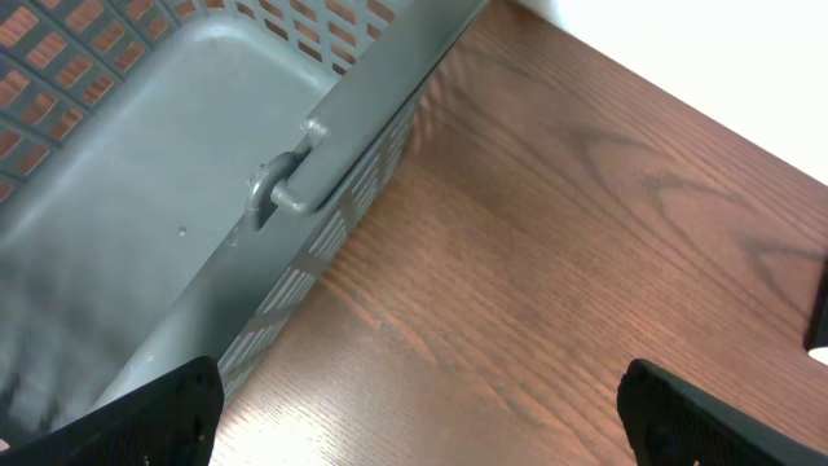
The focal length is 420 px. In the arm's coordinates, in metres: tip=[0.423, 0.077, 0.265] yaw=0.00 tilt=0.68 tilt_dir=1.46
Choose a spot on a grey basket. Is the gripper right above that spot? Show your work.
Grey basket: at (205, 122)
Spot straight below the gripper: (388, 343)
Offset right in the picture ≈ -0.174 m
Offset up in the picture ≈ 0.195 m
Picture right, in the arm's axes = (cos(yaw), sin(yaw)) = (cos(0.00), sin(0.00)) = (1.000, 0.000)
Picture up, in the arm's axes = (-sin(yaw), cos(yaw)) = (0.000, 1.000)
Move = offset right · picture right + offset up · picture up = -0.174 · (1.000, 0.000) + 0.195 · (0.000, 1.000) = (-0.174, 0.195) m
Goal = tip + move = (0.423, 0.077) + (-0.174, 0.195) = (0.249, 0.272) m
Distance to move = √((-0.174)² + 0.195²) = 0.261 m
Lined up (within 0.02 m)? 0.261 ≥ 0.02, so no
